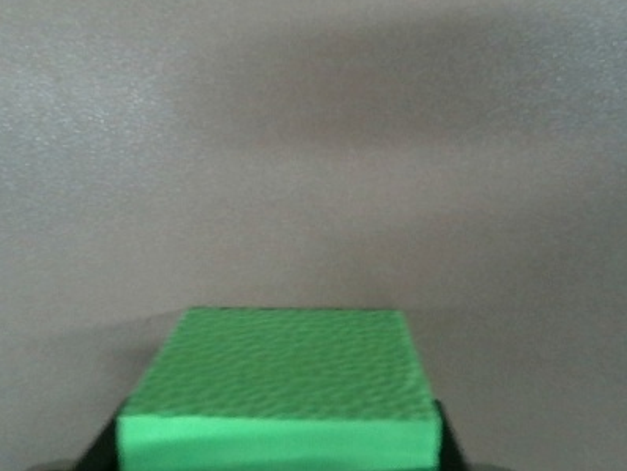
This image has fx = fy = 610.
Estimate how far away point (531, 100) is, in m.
0.162
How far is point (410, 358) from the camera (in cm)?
14.3
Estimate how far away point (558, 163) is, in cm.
16.5
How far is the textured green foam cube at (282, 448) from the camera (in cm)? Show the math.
Physical span: about 6.0 cm
Edges: (120, 448), (437, 448)
Span in pixels = 437 - 120 = 317 px
Distance = focal length * physical span / span in pixels = 610 * 6.0 / 317 = 11.5 cm
